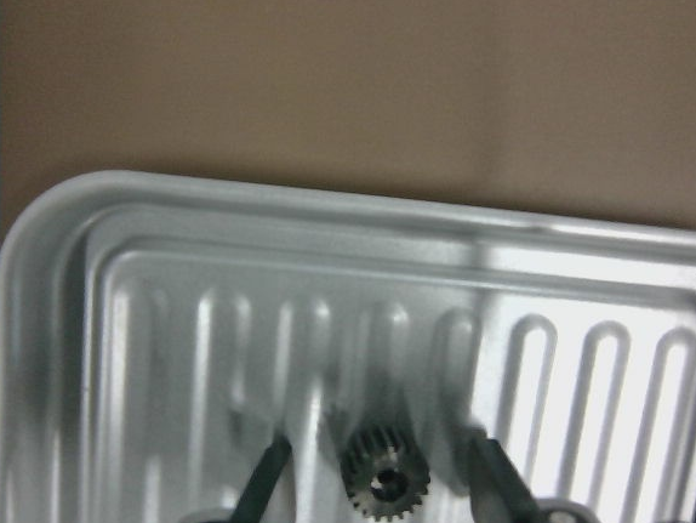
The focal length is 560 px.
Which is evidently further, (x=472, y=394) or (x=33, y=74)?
(x=472, y=394)

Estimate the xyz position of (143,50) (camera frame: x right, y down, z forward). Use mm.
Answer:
(-50, -51, 137)

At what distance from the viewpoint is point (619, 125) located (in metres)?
0.149

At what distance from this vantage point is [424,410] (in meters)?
0.155

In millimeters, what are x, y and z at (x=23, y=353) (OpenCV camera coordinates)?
(-82, 23, 140)

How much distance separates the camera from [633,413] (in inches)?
6.31

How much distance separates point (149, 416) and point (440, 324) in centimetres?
8.2

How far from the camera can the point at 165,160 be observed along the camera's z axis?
0.141 m

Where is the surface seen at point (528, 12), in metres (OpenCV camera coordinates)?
(0.045, -0.063, 0.143)

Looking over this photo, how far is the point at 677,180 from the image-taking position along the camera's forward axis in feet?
0.502

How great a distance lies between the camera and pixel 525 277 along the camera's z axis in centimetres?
15.2

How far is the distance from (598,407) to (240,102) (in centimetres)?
12.7

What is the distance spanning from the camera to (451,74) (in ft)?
0.472

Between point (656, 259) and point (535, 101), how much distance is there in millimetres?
54

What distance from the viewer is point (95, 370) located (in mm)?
146

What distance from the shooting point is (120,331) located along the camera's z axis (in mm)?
145

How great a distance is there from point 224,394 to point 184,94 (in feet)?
0.256

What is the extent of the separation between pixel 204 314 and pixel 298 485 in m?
0.055

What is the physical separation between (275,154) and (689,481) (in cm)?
15.1
